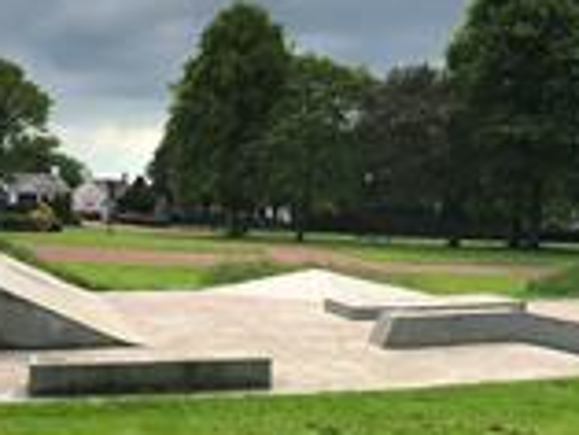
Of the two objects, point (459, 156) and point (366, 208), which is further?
point (366, 208)

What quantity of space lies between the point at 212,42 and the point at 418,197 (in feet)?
55.7

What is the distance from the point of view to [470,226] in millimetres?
57773

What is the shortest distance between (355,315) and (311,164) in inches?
1336

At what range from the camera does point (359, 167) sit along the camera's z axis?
5115 centimetres

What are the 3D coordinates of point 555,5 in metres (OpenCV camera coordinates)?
(11.82, -9.78, 43.03)

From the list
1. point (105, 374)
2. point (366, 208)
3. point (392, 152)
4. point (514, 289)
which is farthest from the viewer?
point (366, 208)

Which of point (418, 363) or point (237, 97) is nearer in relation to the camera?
point (418, 363)

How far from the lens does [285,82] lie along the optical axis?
5127cm

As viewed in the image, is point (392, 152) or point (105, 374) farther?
point (392, 152)

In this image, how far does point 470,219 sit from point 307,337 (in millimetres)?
45057

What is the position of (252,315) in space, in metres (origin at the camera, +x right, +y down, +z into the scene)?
(-0.74, 1.68, 14.30)

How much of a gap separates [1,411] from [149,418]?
48.0 inches

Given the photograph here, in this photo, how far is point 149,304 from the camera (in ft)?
51.4

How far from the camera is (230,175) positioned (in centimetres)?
5022

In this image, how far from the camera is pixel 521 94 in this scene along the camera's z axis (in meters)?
44.2

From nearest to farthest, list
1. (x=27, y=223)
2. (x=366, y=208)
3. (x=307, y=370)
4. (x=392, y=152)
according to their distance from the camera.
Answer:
(x=307, y=370)
(x=27, y=223)
(x=392, y=152)
(x=366, y=208)

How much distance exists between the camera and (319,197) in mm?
48329

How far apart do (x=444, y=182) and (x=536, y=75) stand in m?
10.0

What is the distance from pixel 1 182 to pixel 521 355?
210 feet

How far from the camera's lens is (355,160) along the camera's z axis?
164 feet

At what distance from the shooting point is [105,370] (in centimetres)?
747

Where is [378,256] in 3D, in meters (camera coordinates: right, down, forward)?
(3.34, 1.70, 36.34)
